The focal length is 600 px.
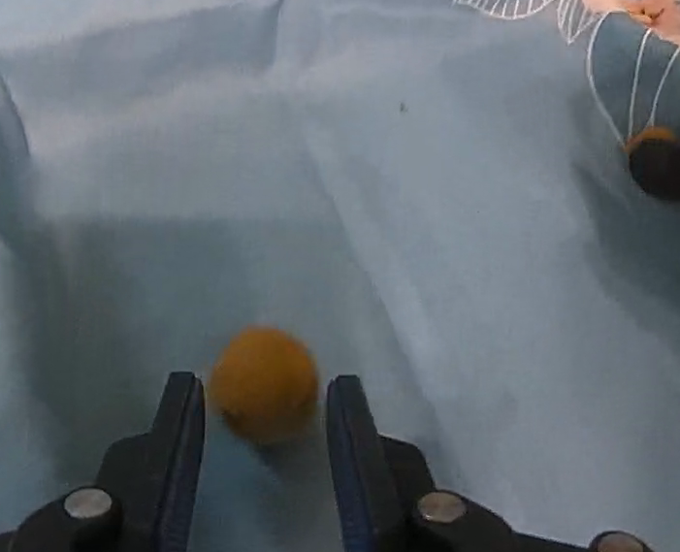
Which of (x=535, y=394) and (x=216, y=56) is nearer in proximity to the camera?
(x=535, y=394)

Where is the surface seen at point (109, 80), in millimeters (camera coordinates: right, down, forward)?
(-72, -62, 170)

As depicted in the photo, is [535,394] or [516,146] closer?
[535,394]

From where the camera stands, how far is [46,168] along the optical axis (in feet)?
0.532

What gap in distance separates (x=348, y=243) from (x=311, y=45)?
0.078 metres

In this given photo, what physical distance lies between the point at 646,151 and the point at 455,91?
0.082 m

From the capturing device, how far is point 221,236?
167 mm

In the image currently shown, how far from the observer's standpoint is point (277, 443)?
140 millimetres

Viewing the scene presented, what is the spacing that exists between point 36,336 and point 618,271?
18.4cm

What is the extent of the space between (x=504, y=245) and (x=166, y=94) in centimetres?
12.1

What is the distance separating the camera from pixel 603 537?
0.074m

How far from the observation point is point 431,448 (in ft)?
0.490

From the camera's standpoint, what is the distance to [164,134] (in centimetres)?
18.0

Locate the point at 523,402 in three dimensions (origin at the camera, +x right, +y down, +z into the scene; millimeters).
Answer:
(53, 36, 162)

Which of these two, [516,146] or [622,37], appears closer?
[516,146]

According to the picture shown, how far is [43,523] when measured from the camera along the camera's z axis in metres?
0.070

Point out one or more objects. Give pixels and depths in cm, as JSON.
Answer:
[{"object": "blue floral cloth", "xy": [97, 75], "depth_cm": 16.8}, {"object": "small yellow-orange fruit", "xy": [265, 396], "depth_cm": 11.2}]

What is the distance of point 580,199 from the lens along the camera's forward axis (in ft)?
0.692
